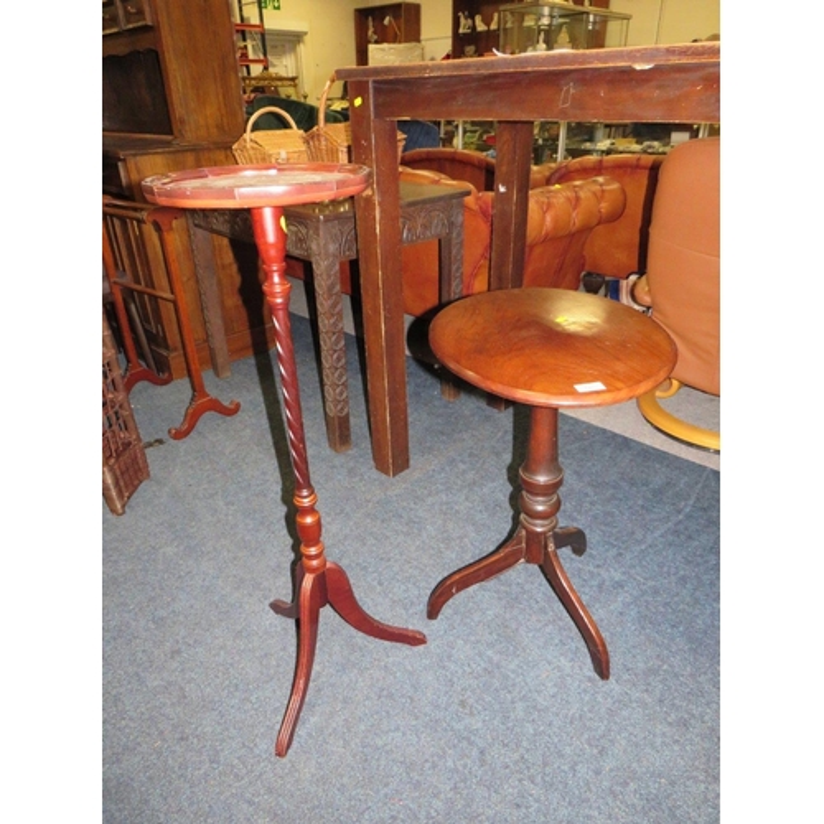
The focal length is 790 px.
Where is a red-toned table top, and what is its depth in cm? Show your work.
Pixel: (551, 345)
Opposite edges: (432, 332), (673, 358)
Size in the image = sqrt((673 - 432)^2 + (358 - 332)^2) = 242 px
Physical size ≈ 40.7 cm
Distance from the camera = focal length * physical size / size in the image = 790 * 40.7 / 242 = 132.9 cm
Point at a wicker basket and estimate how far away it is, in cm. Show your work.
Pixel: (119, 434)
Opposite edges: (104, 315), (122, 513)
Size in the image = sqrt((122 - 104)^2 + (513 - 315)^2) = 199 px
Physical size ≈ 48.5 cm
Distance from the camera = focal length * physical size / size in the image = 790 * 48.5 / 199 = 192.5 cm
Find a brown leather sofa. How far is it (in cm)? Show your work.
Pixel: (543, 238)
Opposite edges: (402, 271), (623, 205)
Size in the image = sqrt((623 - 402)^2 + (271 - 205)^2) = 231 px
Physical size ≈ 71.7 cm
Distance from the camera = focal length * physical size / size in the image = 790 * 71.7 / 231 = 245.2 cm
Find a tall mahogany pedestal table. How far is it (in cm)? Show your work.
Pixel: (277, 297)
Opposite edges: (252, 168), (287, 747)
Size in the image = sqrt((287 - 252)^2 + (747 - 168)^2) = 580 px
Physical size ≈ 89.7 cm
Distance from the camera = focal length * physical size / size in the image = 790 * 89.7 / 580 = 122.2 cm
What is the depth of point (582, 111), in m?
1.30
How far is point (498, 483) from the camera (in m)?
1.99
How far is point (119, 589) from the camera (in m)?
1.69
